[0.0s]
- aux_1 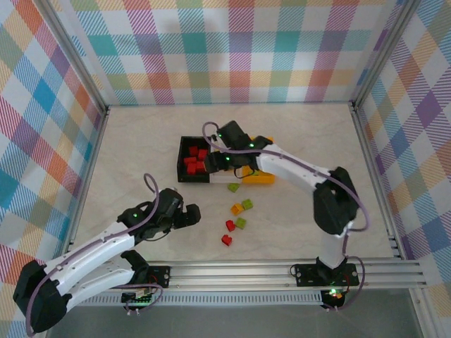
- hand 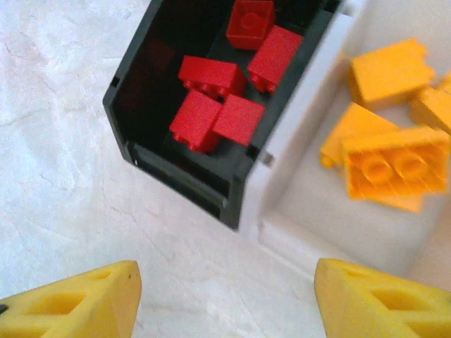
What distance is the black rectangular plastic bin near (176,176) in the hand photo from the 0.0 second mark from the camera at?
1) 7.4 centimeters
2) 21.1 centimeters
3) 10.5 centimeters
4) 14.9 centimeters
2
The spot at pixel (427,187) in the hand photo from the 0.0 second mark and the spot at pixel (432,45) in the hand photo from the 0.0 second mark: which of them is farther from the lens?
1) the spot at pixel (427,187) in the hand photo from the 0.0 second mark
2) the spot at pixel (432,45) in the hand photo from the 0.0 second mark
2
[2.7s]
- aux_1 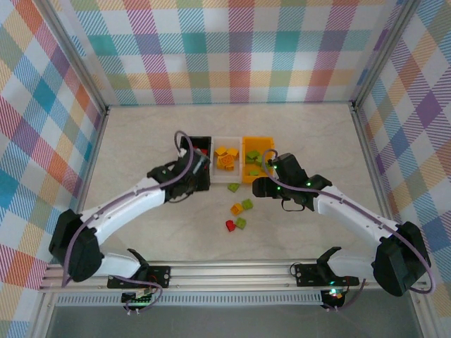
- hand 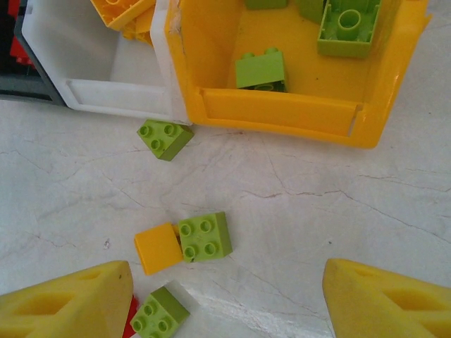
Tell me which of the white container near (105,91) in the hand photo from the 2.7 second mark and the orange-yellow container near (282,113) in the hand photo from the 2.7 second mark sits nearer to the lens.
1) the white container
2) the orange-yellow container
2
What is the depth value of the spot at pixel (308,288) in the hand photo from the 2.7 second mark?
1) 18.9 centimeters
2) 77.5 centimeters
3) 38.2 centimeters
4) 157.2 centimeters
1
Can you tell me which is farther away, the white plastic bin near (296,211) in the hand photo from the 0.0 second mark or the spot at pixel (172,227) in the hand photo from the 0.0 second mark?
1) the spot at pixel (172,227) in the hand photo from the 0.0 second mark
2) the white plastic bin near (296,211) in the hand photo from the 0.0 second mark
1
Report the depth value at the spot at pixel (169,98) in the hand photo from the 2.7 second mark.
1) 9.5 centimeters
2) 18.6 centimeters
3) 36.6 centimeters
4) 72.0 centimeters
2
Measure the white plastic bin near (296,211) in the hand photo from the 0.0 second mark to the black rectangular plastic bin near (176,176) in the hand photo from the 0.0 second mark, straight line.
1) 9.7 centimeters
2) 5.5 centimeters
1
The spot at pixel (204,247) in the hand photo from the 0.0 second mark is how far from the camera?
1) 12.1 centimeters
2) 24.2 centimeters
2
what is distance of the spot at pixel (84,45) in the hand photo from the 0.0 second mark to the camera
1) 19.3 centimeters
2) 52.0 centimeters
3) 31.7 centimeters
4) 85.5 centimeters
3
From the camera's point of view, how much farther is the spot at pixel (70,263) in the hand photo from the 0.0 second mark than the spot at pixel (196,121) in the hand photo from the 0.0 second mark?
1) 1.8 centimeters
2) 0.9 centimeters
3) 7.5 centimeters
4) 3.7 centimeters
3
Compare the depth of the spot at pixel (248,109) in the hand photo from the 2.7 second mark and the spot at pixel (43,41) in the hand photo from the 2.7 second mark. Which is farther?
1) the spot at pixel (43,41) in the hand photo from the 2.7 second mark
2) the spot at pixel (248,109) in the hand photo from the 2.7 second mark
1
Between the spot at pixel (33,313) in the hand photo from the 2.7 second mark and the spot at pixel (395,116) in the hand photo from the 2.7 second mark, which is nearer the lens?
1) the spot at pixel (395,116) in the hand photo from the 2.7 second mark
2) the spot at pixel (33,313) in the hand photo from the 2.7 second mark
2
